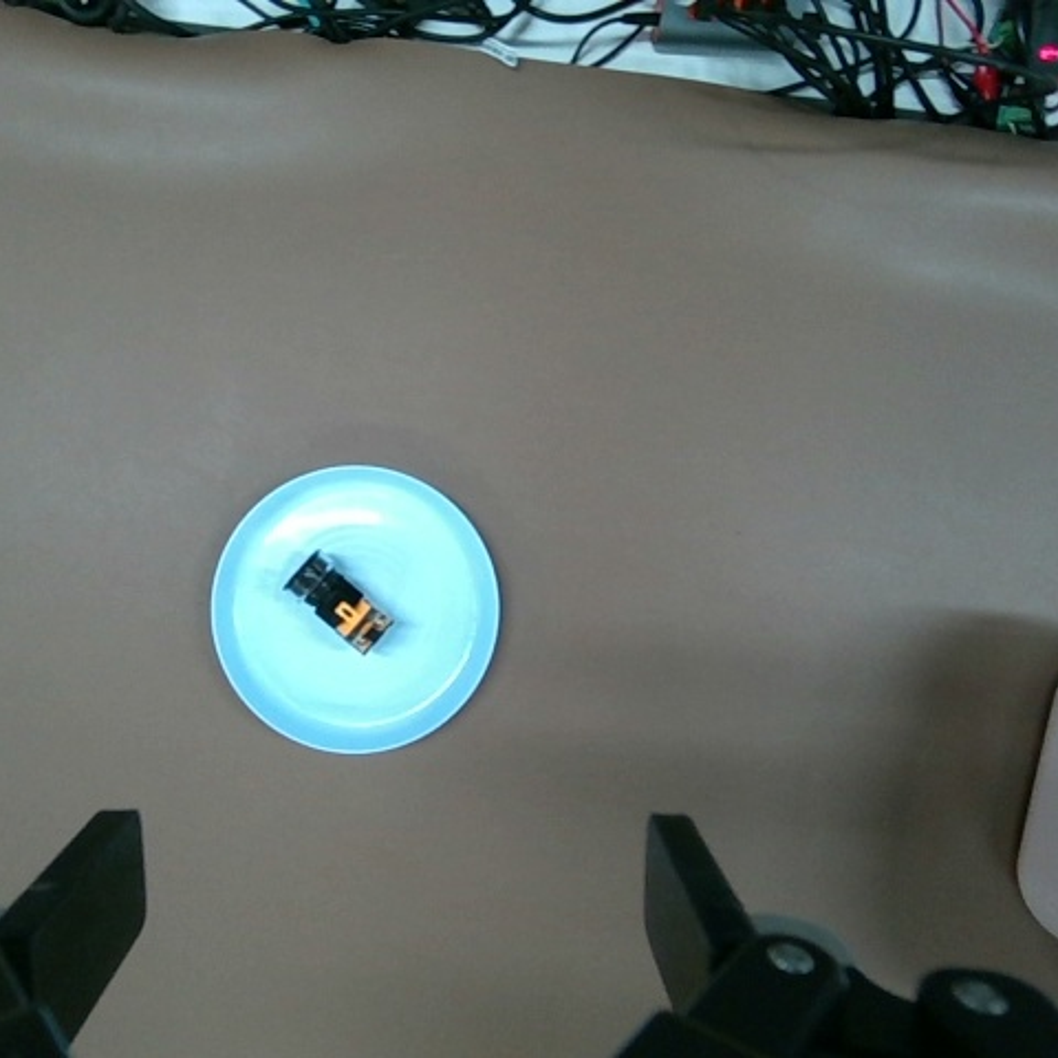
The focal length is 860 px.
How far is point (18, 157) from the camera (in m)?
0.581
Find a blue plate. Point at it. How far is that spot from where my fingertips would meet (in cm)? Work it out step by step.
Where the fingertips would meet: pixel (394, 861), depth ≈ 16.4 cm
Blue plate: pixel (380, 523), depth ≈ 56.6 cm
Ahead = object depth - fingertip depth = 56.6 - 16.4 = 40.2 cm
Right of the fingertips ≈ -3.4 cm
Down from the fingertips ≈ -7.2 cm
Distance = √(ahead² + right² + down²) = √(40.2² + (-3.4)² + (-7.2)²) = 41.0 cm
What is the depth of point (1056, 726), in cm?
54.2
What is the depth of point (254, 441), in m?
0.574
